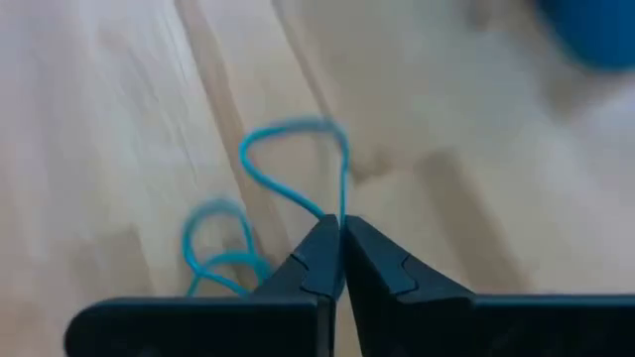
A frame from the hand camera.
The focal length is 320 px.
### How far is the surface at (x=385, y=94) to the surface at (x=572, y=44)? Report lengths in centimetres. Leave out the unit.
8.3

### Checking: how far is the surface at (x=356, y=110) from the surface at (x=507, y=151)? Report lengths in centimetres. Leave out the unit.
6.4

### Estimate the distance between the camera and the surface at (x=416, y=127). Report lengths in centimetres. Leave out the unit.
13.6

### Is the surface at (x=385, y=94) at less than 26cm from the camera?
Yes.

### The surface at (x=356, y=110) is how far from the camera? Report lengths in centimetres. Leave out the unit.
13.8

### What is the direct line distance between the surface at (x=606, y=284) and the surface at (x=416, y=127)? Report lengths in centimetres. Leave out the unit.
9.2

### Let me know the depth of the surface at (x=572, y=44). Report lengths in centimetres. Leave out the unit.
13.7

### At what distance from the camera does the surface at (x=141, y=295) appear? Report lengths in centimetres. Leave out the unit.
12.3

